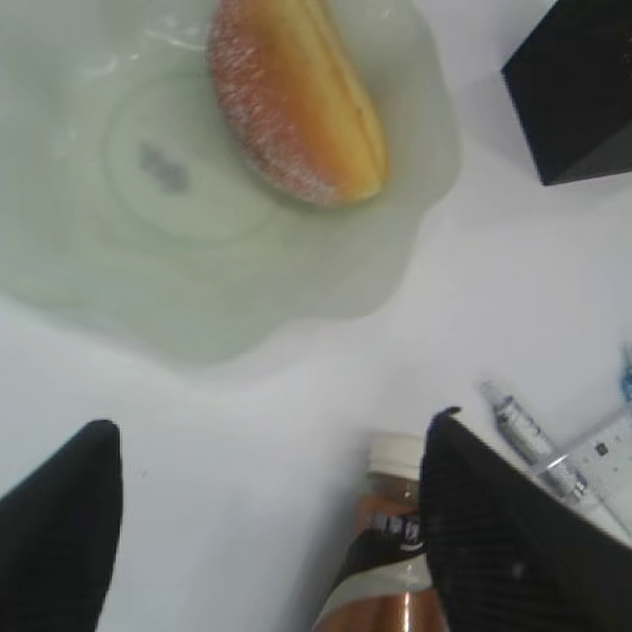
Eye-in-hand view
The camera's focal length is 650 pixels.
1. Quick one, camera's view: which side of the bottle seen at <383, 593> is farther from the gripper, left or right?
right
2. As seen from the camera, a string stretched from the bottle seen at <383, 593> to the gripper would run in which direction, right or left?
left
